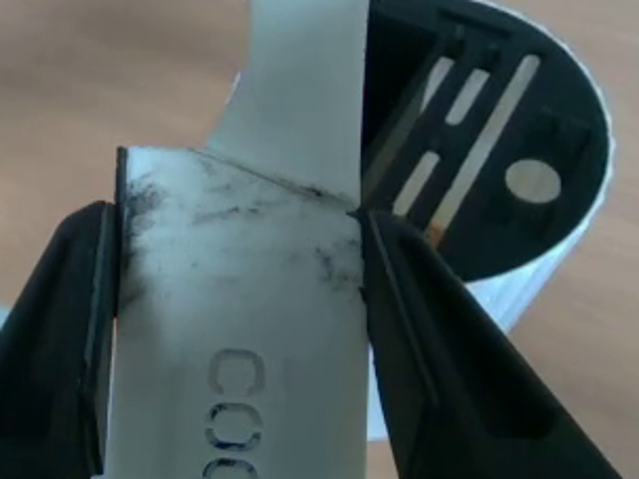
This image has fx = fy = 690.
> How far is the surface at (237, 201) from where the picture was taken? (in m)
It's about 0.137 meters away.
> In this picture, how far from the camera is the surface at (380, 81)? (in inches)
The camera is 12.3 inches from the surface at (380, 81).
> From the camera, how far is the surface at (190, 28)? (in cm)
Its depth is about 62.1 centimeters.
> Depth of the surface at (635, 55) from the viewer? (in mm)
I'd estimate 600 millimeters.
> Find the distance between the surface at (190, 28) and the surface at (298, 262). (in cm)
I'd say 53.9 centimeters.
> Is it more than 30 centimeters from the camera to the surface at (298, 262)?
No.
